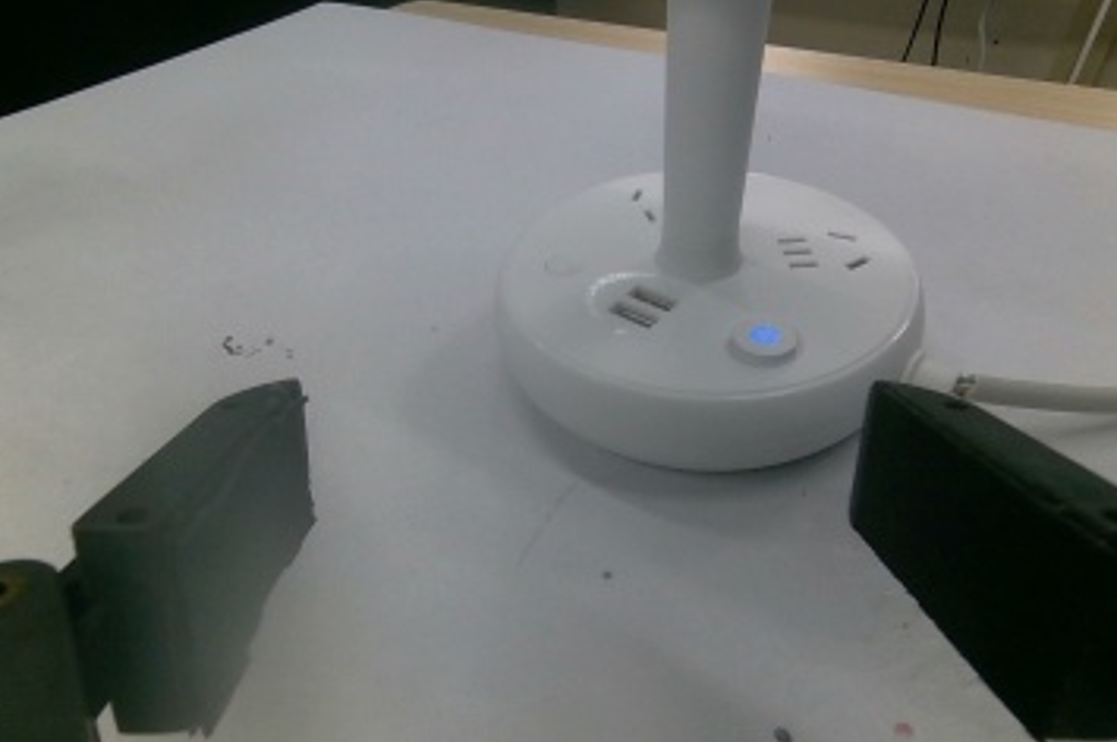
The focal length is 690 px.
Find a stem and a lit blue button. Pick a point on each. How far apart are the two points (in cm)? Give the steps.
Stem: pixel (709, 136), depth ≈ 16.0 cm
Lit blue button: pixel (759, 337), depth ≈ 16.2 cm
Gap in the image plane ≈ 4.9 cm
Depth gap = 16.2 - 16.0 = 0.2 cm
Straight-line distance = √(gap in the image plane² + depth gap²) = √(4.9² + 0.2²) = 4.9 cm
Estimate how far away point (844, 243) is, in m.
0.19
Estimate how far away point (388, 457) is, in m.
0.19
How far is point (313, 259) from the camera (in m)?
0.28
